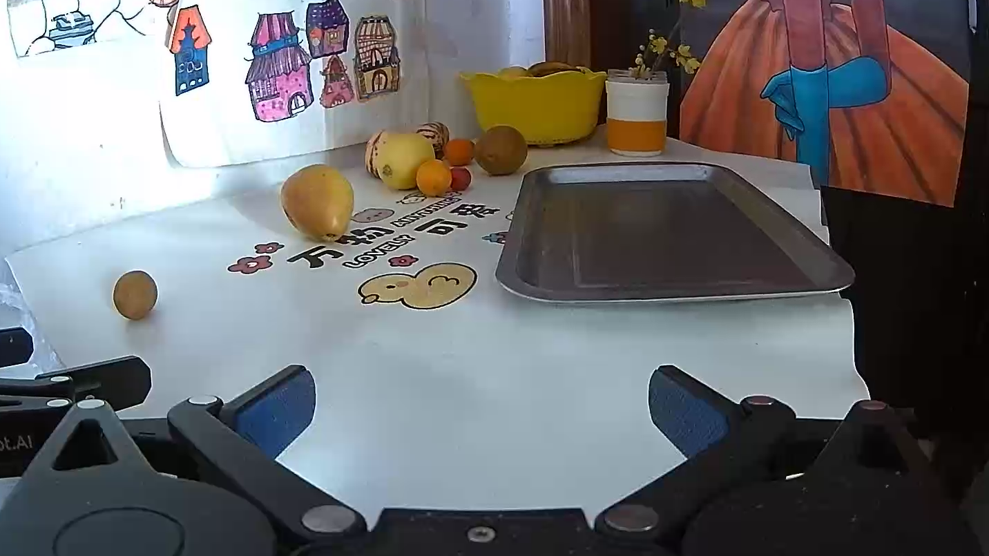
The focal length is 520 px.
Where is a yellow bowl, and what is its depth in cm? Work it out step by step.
Pixel: (554, 110)
Edge pixels: (475, 107), (599, 106)
Size in the image = √((599 − 475)² + (107 − 106)²) = 124 px
Physical size ≈ 16.4 cm
Depth = focal length × physical size / size in the image = 520 × 16.4 / 124 = 68.8 cm
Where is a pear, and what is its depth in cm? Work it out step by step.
Pixel: (316, 197)
Edge pixels: (292, 223), (349, 183)
Size in the image = √((349 − 292)² + (223 − 183)²) = 70 px
Physical size ≈ 5.1 cm
Depth = focal length × physical size / size in the image = 520 × 5.1 / 70 = 37.9 cm
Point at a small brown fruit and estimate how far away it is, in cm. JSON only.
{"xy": [136, 291], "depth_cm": 24.5}
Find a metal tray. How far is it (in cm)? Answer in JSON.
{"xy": [623, 232], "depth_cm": 36.4}
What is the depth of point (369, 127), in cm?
58.6
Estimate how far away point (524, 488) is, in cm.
15.0
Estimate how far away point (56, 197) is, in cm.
31.1
